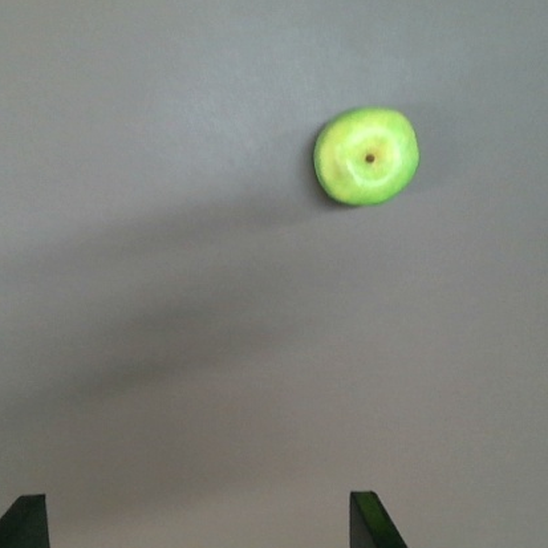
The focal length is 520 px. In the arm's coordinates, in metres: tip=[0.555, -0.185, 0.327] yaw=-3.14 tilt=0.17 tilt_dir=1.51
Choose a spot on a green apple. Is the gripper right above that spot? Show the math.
Green apple: at (366, 147)
Spot straight below the gripper: (221, 281)
Error right in the picture ≈ 0.113 m
Error up in the picture ≈ 0.117 m
Picture right, in the arm's axes = (cos(yaw), sin(yaw)) = (cos(-3.14), sin(-3.14)) = (-1.000, -0.002)
Picture up, in the arm's axes = (-sin(yaw), cos(yaw)) = (0.002, -1.000)
Move = error right × picture right + error up × picture up = 0.113 × (-1.000, -0.002) + 0.117 × (0.002, -1.000) = (-0.113, -0.117) m
Target = tip + move = (0.555, -0.185) + (-0.113, -0.117) = (0.442, -0.302) m
Length of the move = √((-0.113)² + (-0.117)²) = 0.163 m
Lined up (within 0.02 m)? 0.163 ≥ 0.02, so no
